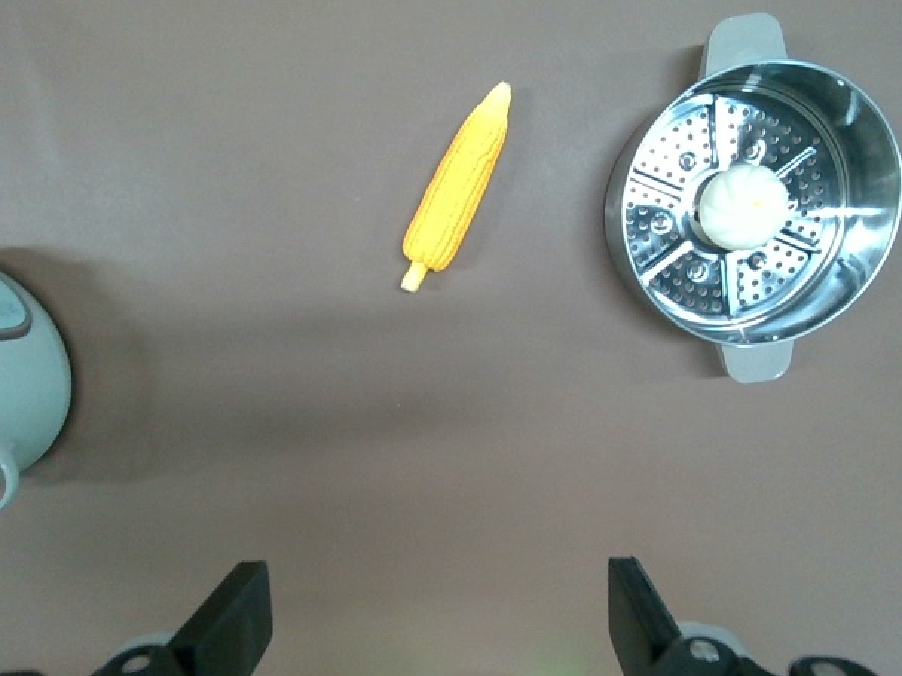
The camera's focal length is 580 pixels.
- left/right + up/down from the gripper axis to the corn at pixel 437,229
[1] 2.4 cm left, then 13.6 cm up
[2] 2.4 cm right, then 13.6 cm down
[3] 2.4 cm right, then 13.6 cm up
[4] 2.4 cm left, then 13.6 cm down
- 1
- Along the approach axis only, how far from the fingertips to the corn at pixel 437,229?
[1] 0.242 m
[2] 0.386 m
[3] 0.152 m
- 2
